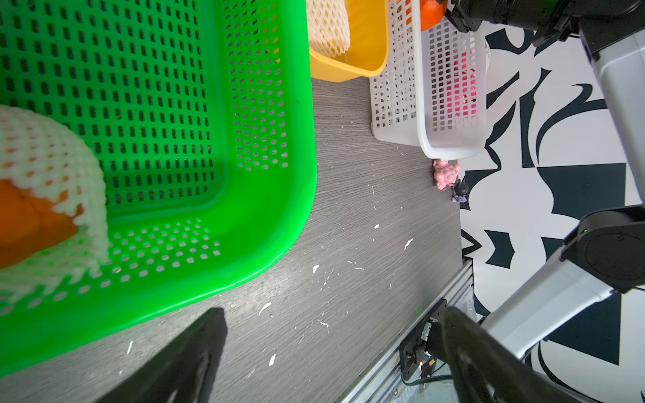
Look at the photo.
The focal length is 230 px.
how far ahead along the gripper direction is the yellow tub seen at x=363, y=30
Give it in centimetres.
29.2
From the wrist camera, does the yellow tub seen at x=363, y=30 show up left or right of the gripper?
right
For alignment with the yellow tub seen at x=363, y=30, how much vertical motion in the tool frame does the gripper need in centimetres?
up by 13.4
